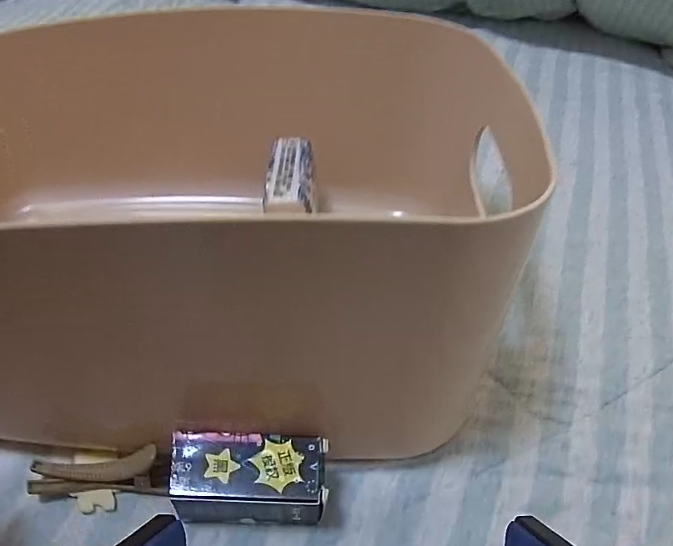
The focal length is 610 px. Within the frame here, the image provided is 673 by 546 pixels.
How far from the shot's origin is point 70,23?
296 mm

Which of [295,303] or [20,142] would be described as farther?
[20,142]

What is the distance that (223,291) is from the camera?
0.157 m

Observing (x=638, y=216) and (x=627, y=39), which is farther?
(x=627, y=39)

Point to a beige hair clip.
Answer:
(92, 469)

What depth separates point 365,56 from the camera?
12.00 inches

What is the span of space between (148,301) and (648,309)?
0.793 feet

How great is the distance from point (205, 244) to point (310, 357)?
0.048 metres

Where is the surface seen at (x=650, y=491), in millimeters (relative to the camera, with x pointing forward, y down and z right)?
(208, 80, 122)

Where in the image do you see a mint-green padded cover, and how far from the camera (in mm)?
[650, 15], 563 mm

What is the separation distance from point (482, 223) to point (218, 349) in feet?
0.261

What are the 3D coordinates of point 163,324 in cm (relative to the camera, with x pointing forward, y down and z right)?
(16.5, 1.3, -4.7)

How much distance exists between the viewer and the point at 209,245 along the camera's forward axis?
0.147m

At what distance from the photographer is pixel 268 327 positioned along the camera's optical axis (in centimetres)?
16.6

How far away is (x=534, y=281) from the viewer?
30.0cm

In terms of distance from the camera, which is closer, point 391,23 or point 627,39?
point 391,23

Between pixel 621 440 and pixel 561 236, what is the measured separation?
0.135 metres

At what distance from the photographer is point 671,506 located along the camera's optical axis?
0.203 metres

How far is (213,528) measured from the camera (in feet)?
0.648
